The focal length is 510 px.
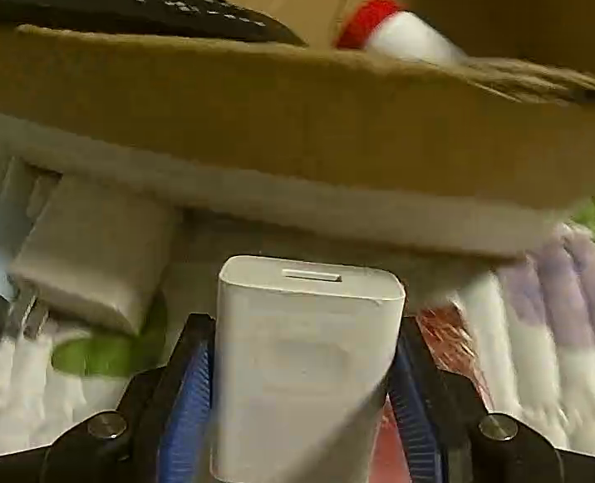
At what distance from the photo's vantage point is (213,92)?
10.0 cm

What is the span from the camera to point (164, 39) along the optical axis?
89mm

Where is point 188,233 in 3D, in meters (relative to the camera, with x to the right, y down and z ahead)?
(-0.041, -0.003, 0.189)

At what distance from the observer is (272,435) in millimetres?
108

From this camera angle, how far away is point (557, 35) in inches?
6.35

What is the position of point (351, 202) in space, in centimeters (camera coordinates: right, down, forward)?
(1.4, -1.0, 13.5)

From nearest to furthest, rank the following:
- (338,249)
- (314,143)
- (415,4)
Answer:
(314,143) < (338,249) < (415,4)

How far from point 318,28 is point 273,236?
0.319 ft

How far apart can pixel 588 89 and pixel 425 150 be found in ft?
0.122

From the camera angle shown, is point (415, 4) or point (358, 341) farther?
point (415, 4)

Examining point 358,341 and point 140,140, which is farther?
point 140,140

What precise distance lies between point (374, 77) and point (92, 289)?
11.8 centimetres

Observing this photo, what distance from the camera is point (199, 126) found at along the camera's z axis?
11.4 cm

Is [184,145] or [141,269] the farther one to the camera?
[141,269]

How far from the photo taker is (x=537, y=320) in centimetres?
16.0

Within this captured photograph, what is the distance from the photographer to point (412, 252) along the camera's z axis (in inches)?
7.11

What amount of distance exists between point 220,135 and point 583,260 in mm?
133

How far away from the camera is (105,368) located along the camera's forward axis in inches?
6.49

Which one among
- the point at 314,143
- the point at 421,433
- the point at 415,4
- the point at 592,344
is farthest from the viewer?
the point at 415,4

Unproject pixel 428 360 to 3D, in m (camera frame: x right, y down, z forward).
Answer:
(0.026, 0.024, 0.098)

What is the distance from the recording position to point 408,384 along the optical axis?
0.094m

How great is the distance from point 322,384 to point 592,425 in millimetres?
100

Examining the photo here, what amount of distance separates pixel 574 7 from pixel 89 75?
15.4cm
